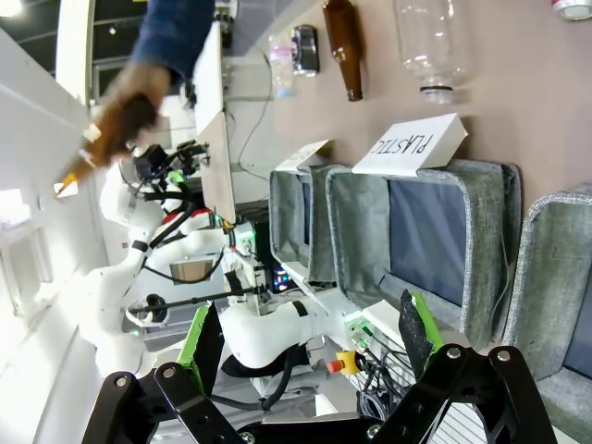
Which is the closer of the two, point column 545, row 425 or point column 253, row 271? The nearer one is point column 545, row 425.
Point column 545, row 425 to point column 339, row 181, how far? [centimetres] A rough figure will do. Straight line: 48cm.
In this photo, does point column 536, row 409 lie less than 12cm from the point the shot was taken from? Yes
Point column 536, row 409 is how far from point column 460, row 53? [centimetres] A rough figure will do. About 41cm, straight-line.
